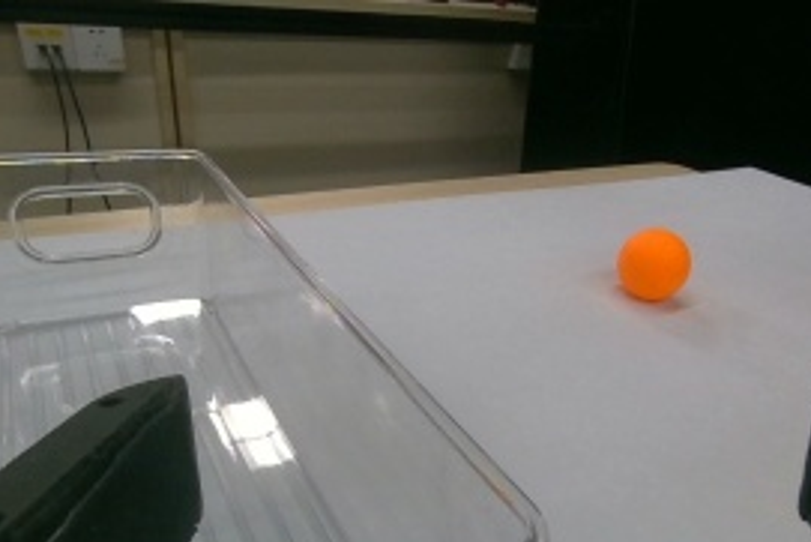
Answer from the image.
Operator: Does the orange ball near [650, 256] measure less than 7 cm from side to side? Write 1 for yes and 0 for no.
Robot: 1
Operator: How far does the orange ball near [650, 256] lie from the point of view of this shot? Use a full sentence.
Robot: Seen from the camera, the orange ball near [650, 256] lies at a depth of 0.352 m.
